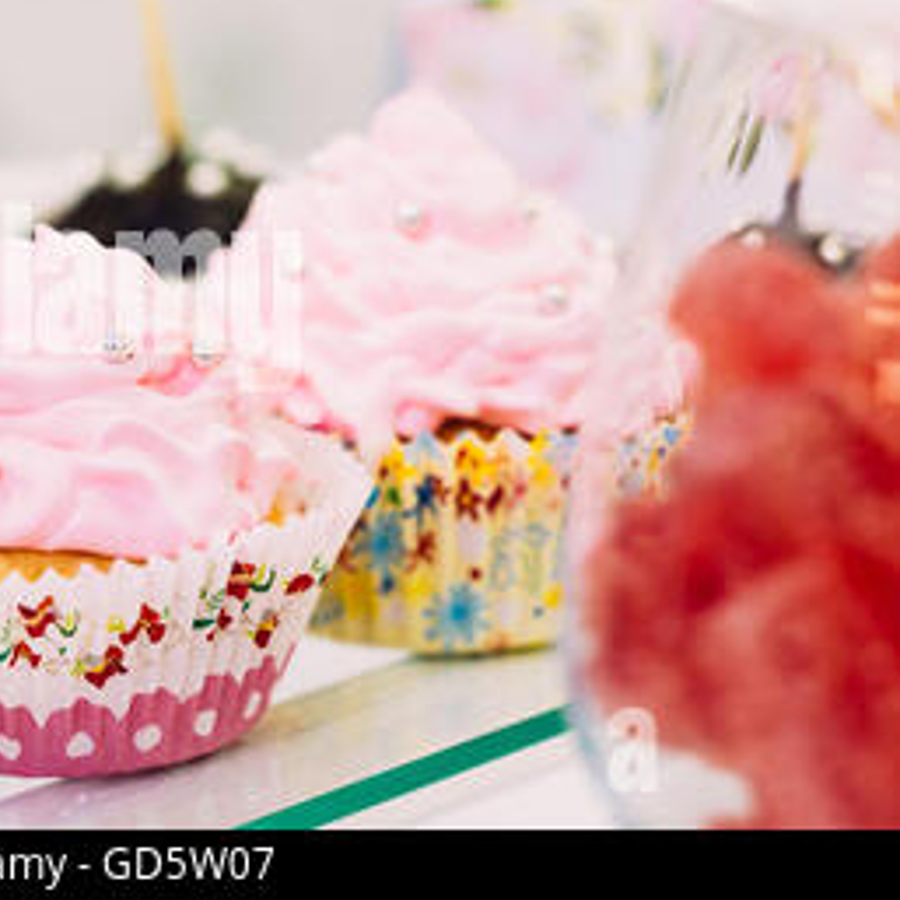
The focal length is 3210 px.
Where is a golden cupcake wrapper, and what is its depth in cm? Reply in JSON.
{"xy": [467, 541], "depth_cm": 46.1}
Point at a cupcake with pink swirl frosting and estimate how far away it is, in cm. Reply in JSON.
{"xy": [439, 376], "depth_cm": 46.2}
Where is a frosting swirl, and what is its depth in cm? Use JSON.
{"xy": [50, 414], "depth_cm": 41.5}
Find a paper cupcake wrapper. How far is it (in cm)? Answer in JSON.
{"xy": [89, 646], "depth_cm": 40.8}
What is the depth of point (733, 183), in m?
0.343
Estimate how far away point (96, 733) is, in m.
0.410
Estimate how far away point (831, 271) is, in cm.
33.1
